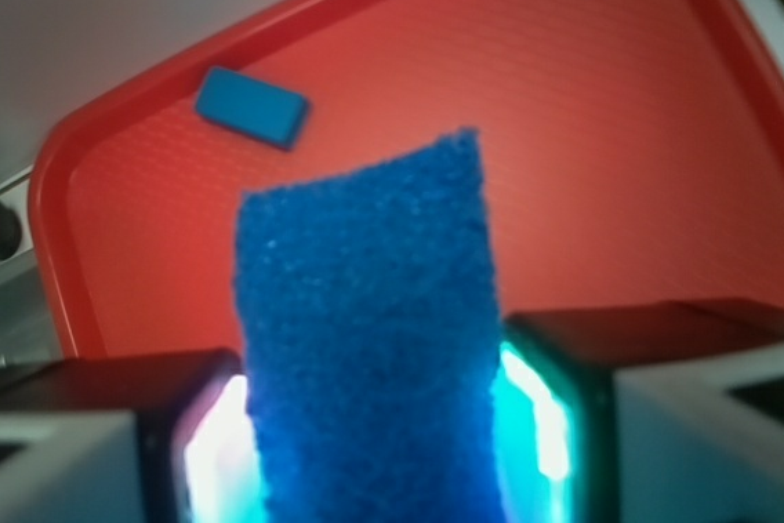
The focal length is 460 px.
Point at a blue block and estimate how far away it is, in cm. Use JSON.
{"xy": [238, 102], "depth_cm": 24.9}
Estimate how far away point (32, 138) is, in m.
0.27
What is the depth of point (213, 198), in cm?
25.8
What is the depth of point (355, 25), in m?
0.26
